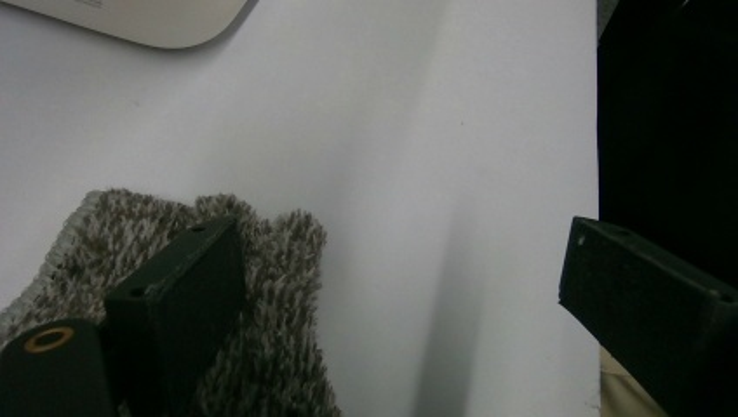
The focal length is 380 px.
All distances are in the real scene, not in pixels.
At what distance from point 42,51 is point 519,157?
226 millimetres

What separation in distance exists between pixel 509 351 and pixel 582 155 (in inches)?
3.92

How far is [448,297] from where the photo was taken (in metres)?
0.147

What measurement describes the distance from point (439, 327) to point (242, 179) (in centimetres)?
9.9

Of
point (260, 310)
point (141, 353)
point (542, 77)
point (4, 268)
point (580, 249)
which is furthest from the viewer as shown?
point (542, 77)

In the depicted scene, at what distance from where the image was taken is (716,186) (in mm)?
238

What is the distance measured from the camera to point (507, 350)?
142 mm

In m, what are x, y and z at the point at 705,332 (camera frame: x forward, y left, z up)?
(0.061, -0.054, -0.020)

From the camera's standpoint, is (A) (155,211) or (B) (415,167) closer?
(A) (155,211)

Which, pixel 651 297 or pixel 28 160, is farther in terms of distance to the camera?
pixel 28 160

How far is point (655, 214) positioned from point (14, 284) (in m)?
0.339

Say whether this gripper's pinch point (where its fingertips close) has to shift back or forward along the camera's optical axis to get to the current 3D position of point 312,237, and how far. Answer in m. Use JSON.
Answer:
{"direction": "forward", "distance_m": 0.030}

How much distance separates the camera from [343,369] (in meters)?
0.134

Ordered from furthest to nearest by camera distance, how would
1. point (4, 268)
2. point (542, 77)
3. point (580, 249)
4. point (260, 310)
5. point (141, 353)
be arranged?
point (542, 77), point (4, 268), point (260, 310), point (580, 249), point (141, 353)

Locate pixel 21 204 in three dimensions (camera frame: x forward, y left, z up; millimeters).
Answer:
(145, 135, 2)

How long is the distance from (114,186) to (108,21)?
0.301ft

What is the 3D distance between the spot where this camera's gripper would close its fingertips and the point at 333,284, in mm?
45

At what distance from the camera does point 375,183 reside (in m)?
0.163

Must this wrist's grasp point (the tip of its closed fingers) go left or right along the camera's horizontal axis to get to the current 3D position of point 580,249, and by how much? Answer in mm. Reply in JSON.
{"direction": "right", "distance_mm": 40}

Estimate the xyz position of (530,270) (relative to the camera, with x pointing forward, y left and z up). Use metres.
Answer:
(0.154, -0.066, -0.025)

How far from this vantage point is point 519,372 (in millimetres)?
139

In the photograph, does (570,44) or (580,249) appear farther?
(570,44)

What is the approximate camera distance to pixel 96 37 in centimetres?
17.9

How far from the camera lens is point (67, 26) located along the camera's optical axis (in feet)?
0.590

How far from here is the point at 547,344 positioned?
144 millimetres

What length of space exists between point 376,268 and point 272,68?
0.356ft

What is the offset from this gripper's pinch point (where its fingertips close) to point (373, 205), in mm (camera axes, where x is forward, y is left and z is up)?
(45, 8, 9)
